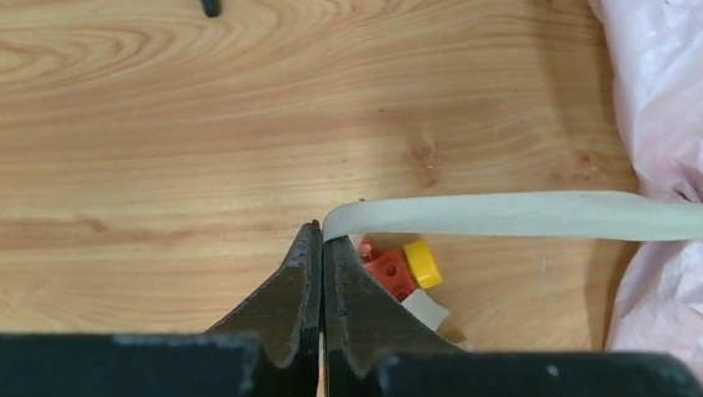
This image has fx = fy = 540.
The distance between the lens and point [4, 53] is 330 mm.
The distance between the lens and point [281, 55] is 316 mm.
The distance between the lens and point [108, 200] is 334 mm.
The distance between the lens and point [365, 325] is 82 mm.
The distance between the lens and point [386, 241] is 322 mm.
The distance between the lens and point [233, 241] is 330 mm.
